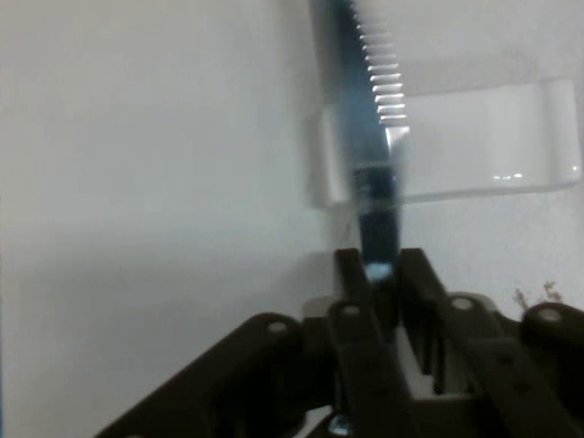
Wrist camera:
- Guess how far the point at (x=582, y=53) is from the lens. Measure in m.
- 0.215 meters.
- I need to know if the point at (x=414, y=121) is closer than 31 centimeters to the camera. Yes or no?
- Yes.
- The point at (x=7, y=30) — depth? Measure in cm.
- 24.5 centimeters.
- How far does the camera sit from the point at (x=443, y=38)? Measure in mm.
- 221 millimeters.
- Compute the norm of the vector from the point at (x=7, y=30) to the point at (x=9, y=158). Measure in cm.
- 4.7 centimeters.
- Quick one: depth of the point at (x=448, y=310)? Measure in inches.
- 5.9 inches.
